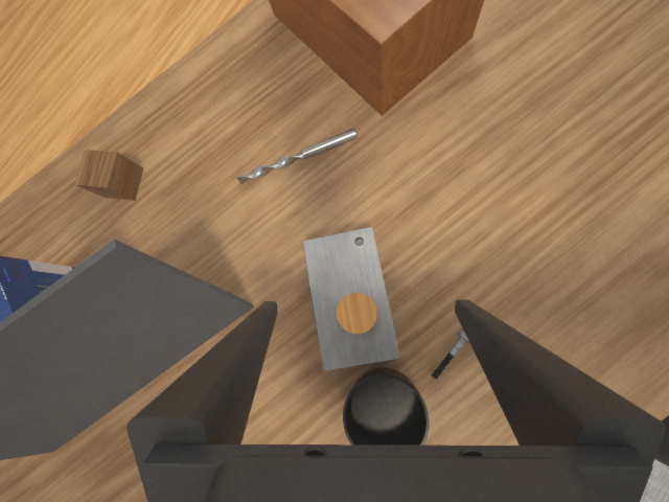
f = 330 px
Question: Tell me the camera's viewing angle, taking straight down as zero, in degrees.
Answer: 14

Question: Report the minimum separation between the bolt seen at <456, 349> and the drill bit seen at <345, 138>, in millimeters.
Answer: 150

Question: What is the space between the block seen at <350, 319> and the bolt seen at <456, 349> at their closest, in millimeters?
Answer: 23

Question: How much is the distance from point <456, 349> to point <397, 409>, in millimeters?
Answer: 51

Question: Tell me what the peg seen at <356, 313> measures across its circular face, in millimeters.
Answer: 23

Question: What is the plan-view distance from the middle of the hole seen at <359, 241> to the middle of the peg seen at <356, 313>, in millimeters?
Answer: 43

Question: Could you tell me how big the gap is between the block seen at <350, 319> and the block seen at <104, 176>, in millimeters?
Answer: 152

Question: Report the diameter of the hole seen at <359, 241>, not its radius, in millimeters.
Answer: 6

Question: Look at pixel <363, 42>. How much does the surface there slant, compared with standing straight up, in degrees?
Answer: 0

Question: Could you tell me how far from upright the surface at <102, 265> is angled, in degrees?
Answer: 14

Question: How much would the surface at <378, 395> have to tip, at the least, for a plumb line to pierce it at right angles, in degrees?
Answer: 0

